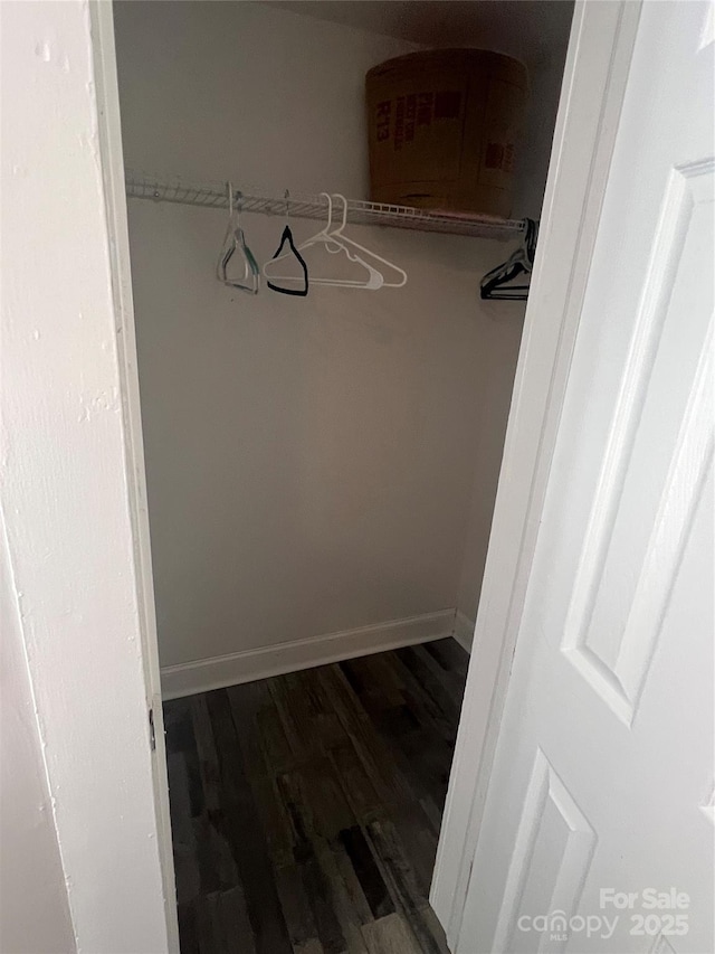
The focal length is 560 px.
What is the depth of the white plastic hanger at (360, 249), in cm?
169.8
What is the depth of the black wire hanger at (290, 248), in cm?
165.0
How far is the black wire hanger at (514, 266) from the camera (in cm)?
191.1
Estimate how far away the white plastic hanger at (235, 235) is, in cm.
161.2
